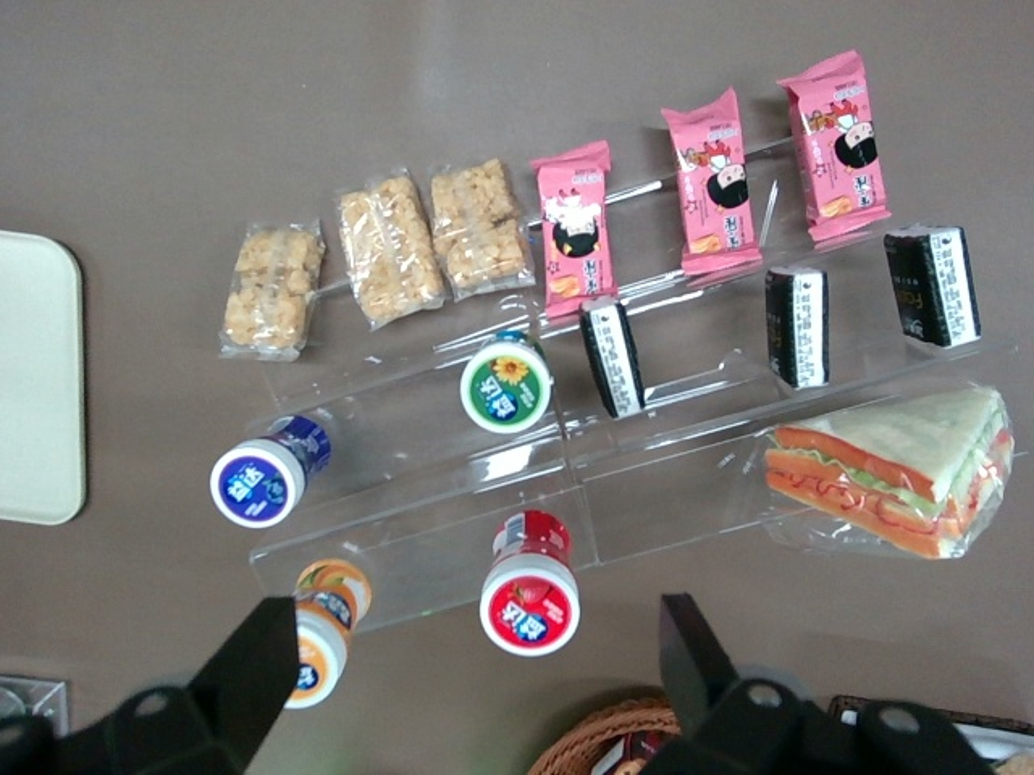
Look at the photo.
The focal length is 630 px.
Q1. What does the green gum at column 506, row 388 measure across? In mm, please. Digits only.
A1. 57

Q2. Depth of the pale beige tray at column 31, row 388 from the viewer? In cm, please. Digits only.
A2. 55.8

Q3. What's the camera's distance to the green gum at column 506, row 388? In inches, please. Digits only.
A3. 14.8

